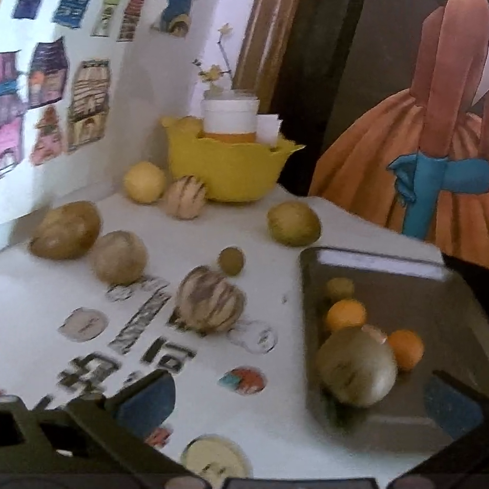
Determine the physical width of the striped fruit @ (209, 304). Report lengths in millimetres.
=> 49
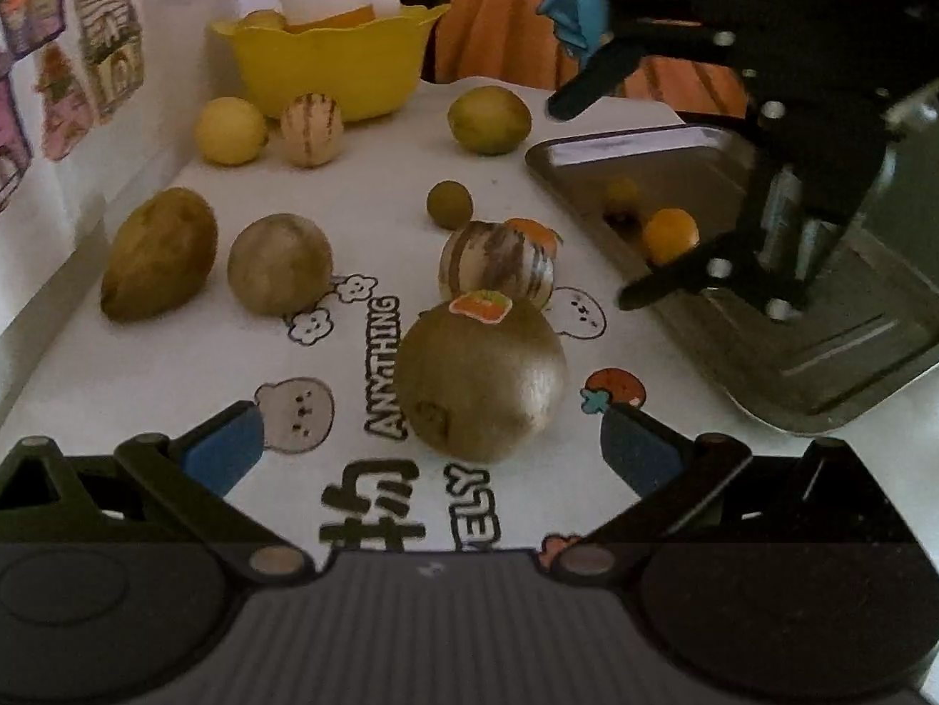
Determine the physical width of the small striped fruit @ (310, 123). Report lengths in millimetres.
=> 46
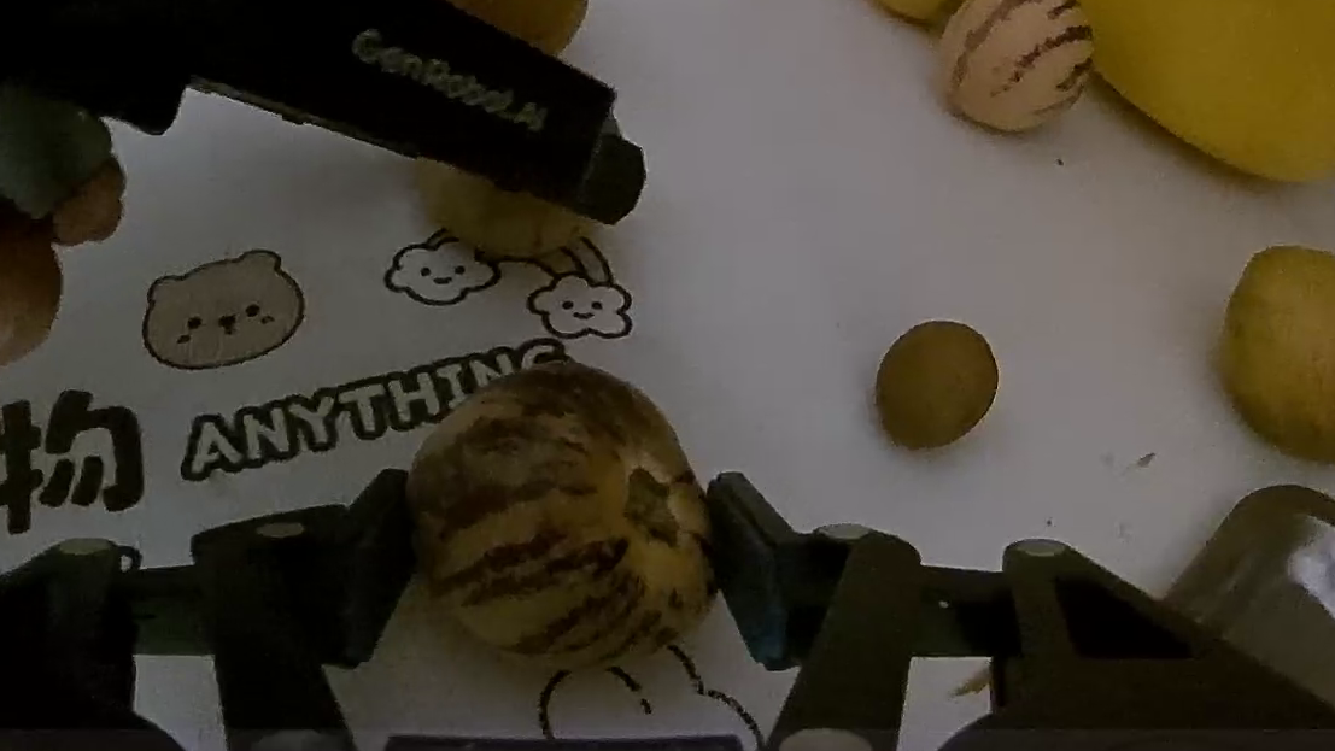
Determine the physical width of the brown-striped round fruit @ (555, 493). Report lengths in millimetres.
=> 41
